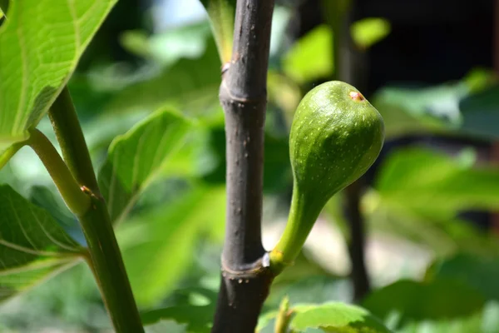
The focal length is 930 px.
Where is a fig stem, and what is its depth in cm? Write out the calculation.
Pixel: (295, 229)
Edge pixels: (275, 274), (309, 195)
Apparent size = √((309 - 275)² + (274 - 195)²) = 86 px
True size ≈ 2.6 cm
Depth = focal length × true size / apparent size = 930 × 2.6 / 86 = 28.1 cm
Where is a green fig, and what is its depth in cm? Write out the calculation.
Pixel: (326, 157)
Edge pixels: (279, 270), (354, 87)
Apparent size = √((354 - 279)² + (270 - 87)²) = 198 px
True size ≈ 5.6 cm
Depth = focal length × true size / apparent size = 930 × 5.6 / 198 = 26.3 cm
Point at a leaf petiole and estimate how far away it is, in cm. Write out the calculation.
Pixel: (59, 173)
Edge pixels: (31, 130), (85, 213)
Apparent size = √((85 - 31)² + (213 - 130)²) = 99 px
True size ≈ 2.9 cm
Depth = focal length × true size / apparent size = 930 × 2.9 / 99 = 27.2 cm
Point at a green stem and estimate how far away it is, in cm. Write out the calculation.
Pixel: (96, 222)
Edge pixels: (59, 96), (129, 332)
Apparent size = √((129 - 59)² + (332 - 96)²) = 246 px
True size ≈ 7.6 cm
Depth = focal length × true size / apparent size = 930 × 7.6 / 246 = 28.7 cm
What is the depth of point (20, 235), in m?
0.305
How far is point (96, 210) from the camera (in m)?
0.285
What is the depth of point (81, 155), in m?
0.280
